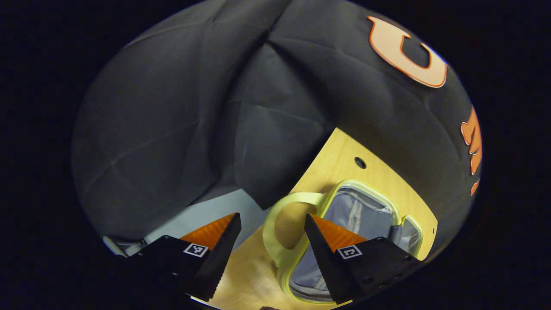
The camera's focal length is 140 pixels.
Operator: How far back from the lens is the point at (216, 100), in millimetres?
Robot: 405
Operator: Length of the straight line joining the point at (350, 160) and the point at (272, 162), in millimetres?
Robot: 378
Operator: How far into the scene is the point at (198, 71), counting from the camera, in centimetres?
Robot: 27.1
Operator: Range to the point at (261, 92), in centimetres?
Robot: 48.9
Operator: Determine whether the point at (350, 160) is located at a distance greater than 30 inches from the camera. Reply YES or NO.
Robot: NO
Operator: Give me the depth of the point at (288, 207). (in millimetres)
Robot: 199
